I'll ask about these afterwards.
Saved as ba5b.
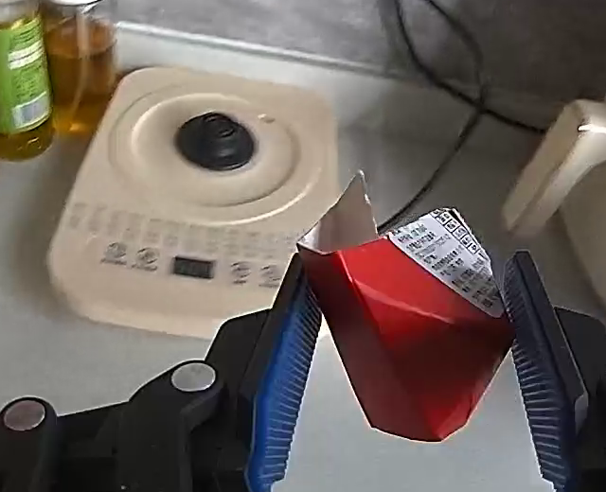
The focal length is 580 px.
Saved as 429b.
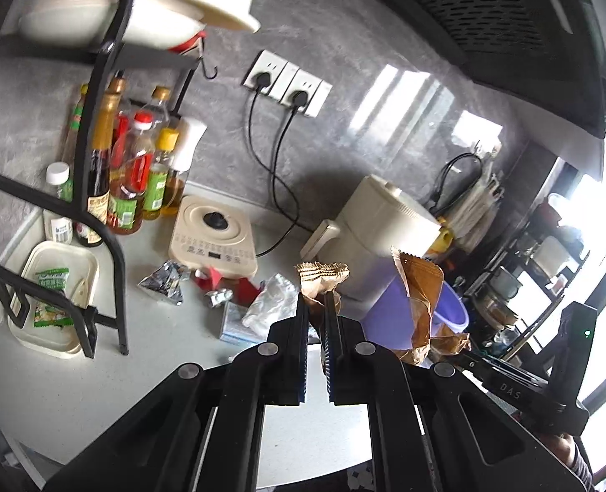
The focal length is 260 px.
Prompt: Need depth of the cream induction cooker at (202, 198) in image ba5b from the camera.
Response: ~362 mm

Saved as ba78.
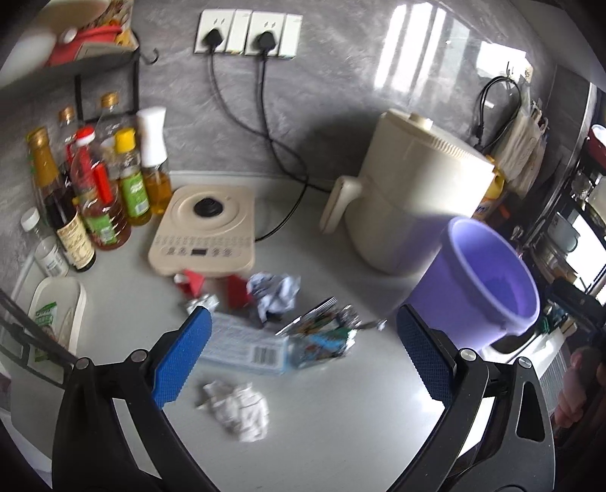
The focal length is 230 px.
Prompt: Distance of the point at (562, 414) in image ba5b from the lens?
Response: ~75 mm

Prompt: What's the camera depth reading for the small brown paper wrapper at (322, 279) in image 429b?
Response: ~141 mm

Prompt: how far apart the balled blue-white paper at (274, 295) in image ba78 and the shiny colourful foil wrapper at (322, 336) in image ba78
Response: ~75 mm

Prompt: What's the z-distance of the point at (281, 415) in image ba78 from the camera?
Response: ~213 mm

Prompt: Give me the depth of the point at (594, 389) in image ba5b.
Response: ~77 mm

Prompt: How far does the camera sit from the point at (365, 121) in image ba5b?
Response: ~478 mm

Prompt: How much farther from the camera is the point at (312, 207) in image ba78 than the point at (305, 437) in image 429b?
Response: 236 mm

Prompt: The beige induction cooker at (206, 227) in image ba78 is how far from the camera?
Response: ~369 mm

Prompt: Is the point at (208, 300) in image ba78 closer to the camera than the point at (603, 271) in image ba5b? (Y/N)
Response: Y

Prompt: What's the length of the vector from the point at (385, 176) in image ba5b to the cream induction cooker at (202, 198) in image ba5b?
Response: ~155 mm

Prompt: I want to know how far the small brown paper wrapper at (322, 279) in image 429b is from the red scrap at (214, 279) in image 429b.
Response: ~310 mm

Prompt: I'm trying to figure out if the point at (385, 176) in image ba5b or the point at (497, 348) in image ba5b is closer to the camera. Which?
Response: the point at (497, 348) in image ba5b

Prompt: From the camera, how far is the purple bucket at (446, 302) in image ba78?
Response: ~241 mm

